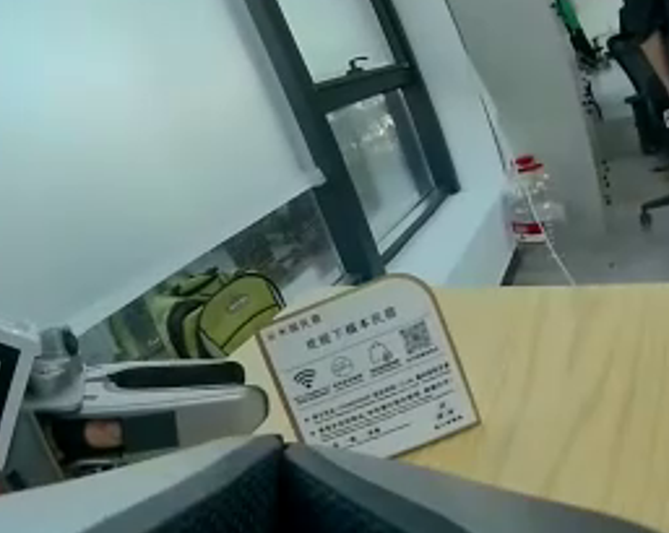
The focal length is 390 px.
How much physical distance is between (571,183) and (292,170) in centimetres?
128.9

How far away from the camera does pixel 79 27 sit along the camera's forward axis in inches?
28.65

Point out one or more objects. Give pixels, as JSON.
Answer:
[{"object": "card stand", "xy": [370, 365]}]

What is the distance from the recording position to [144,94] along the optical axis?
859 mm

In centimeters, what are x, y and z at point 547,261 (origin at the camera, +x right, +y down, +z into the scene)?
(100.5, -1.8, 176.6)

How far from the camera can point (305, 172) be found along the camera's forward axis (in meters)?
1.258

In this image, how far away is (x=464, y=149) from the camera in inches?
73.25

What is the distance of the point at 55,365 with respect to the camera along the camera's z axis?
190 millimetres

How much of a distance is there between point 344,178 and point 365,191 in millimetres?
378

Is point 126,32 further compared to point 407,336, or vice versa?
point 126,32

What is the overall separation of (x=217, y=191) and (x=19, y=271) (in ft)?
1.748

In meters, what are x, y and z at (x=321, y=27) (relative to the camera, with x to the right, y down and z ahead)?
(-0.033, -0.932, 1.384)

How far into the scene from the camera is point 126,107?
2.699 ft

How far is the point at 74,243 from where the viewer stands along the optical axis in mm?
726

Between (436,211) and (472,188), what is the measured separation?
0.278 metres

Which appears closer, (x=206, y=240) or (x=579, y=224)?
(x=206, y=240)

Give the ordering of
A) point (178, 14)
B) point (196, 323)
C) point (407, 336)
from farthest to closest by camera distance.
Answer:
1. point (178, 14)
2. point (196, 323)
3. point (407, 336)

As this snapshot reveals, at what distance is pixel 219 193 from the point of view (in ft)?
3.333
